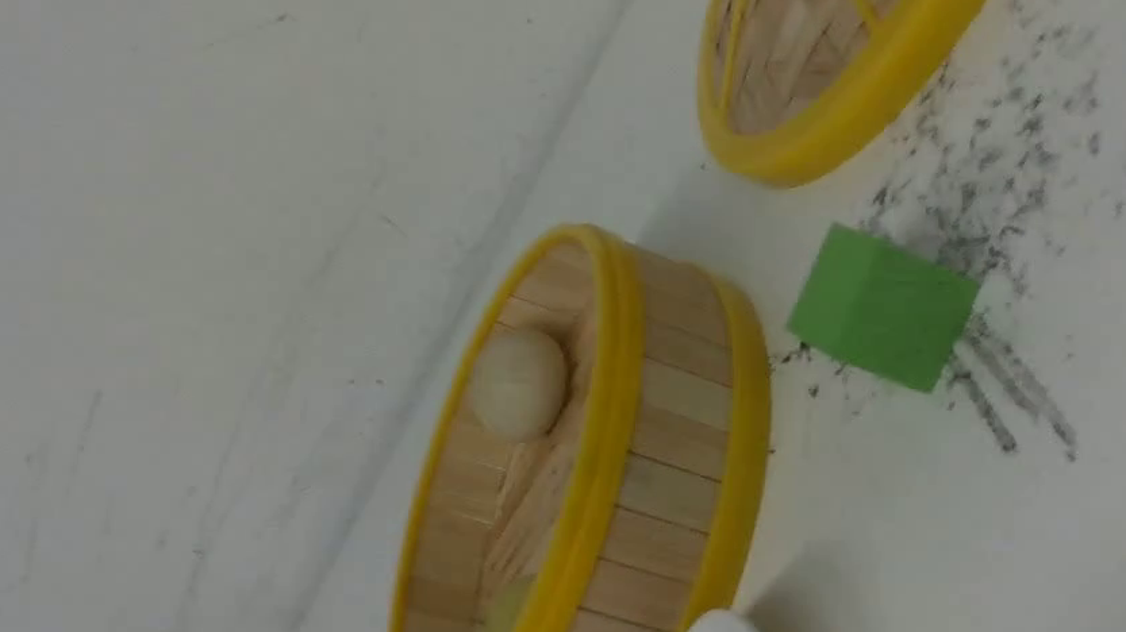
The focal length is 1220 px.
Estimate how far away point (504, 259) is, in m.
0.85
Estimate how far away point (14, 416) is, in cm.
91.7
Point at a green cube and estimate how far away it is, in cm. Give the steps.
Location: (880, 309)
Edges: (810, 277), (955, 342)
Apparent size = sqrt((955 - 810)**2 + (342 - 277)**2) = 159 px
True size ~ 4.4 cm
Depth = focal length * true size / apparent size = 1220 * 4.4 / 159 = 33.8 cm
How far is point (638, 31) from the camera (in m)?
0.71
